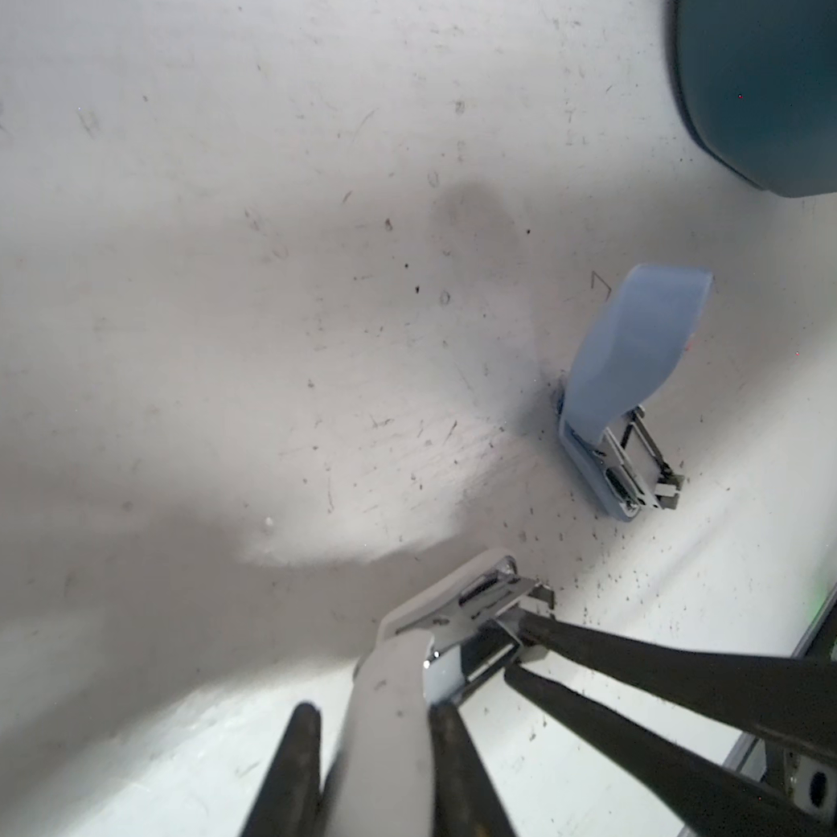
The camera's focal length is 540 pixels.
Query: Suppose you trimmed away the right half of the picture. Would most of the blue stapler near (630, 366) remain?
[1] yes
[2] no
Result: 2
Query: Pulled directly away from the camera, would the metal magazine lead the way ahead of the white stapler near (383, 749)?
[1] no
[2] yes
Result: 2
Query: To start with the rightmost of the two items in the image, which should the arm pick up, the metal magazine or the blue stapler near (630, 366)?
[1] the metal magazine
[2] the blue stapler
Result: 2
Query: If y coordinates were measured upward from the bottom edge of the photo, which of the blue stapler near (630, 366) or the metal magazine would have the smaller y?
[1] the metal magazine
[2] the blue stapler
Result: 1
